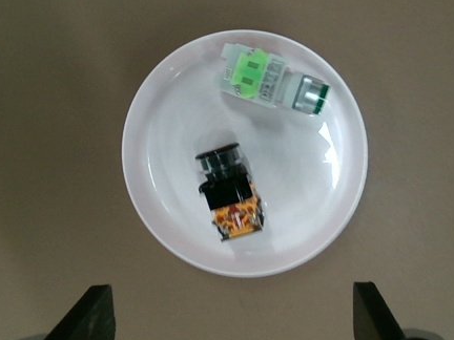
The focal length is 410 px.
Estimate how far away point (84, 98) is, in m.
0.330
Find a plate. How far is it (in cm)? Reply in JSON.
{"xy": [307, 161], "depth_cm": 31.3}
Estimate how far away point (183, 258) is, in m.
0.312
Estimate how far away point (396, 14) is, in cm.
30.4
